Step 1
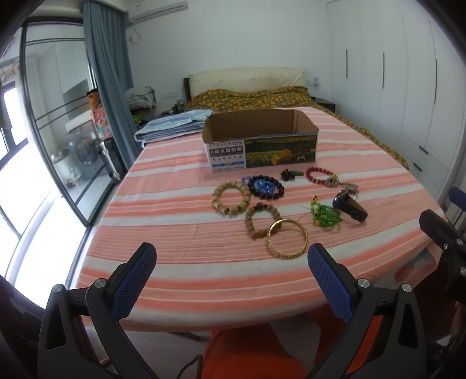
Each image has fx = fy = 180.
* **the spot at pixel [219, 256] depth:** 26cm
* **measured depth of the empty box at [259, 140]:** 39cm
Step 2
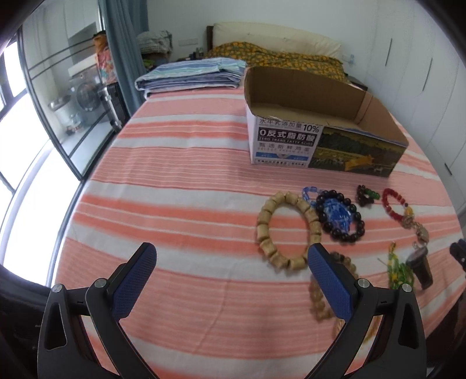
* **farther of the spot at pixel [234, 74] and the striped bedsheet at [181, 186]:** the spot at pixel [234, 74]
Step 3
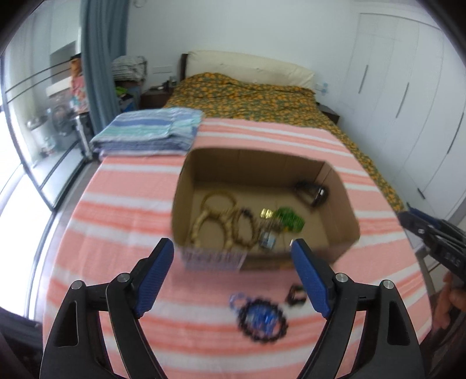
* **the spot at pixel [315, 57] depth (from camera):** 176cm
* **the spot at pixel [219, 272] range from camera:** 26cm
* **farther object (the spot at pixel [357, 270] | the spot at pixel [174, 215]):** the spot at pixel [357, 270]
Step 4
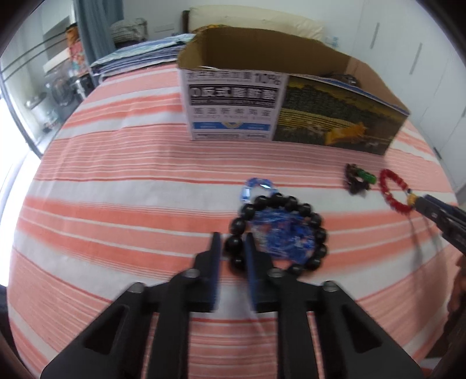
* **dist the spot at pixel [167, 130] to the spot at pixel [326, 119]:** 18cm
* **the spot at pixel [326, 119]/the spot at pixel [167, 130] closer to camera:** the spot at pixel [326, 119]
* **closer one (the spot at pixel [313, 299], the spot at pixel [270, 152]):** the spot at pixel [313, 299]
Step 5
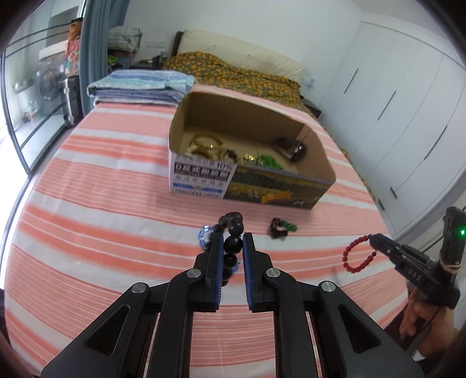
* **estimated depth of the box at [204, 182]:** 26cm
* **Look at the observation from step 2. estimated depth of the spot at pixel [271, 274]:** 17cm
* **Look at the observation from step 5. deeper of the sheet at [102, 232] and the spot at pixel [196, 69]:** the spot at pixel [196, 69]
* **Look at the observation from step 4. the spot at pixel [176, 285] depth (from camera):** 7cm
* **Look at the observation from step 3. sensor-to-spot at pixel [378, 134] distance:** 159cm
